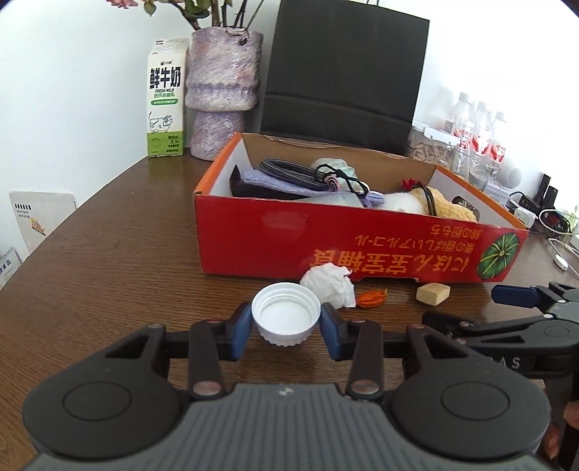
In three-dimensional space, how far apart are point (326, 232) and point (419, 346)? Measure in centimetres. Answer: Roughly 12.0 centimetres in a straight line.
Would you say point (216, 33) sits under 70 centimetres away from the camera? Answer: Yes
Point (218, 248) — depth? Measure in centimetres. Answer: It's roughly 19.7 centimetres from the lens.
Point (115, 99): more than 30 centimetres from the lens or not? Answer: Yes
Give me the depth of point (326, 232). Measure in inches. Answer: Roughly 7.5 inches.
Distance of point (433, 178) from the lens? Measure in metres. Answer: 0.394 metres or so.
